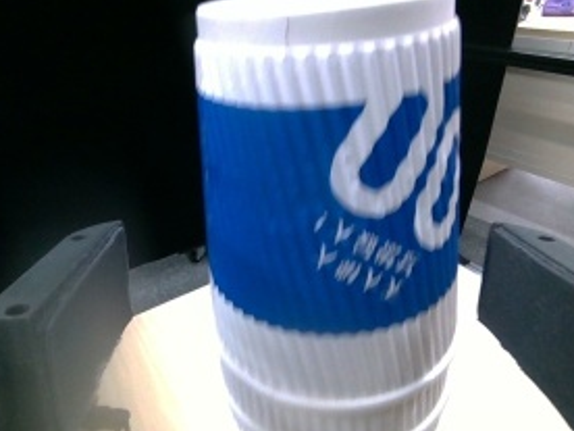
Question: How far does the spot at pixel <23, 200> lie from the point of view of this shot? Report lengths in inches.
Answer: 45.6 inches.

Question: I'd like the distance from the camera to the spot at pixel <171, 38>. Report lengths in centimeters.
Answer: 117.7 centimeters.

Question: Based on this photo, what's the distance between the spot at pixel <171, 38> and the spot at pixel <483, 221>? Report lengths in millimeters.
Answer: 1428 millimeters.

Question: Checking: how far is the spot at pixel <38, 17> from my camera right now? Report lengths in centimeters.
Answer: 100.2 centimeters.

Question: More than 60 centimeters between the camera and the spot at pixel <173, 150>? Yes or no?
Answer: Yes.

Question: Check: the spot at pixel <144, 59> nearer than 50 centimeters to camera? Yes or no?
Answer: No.

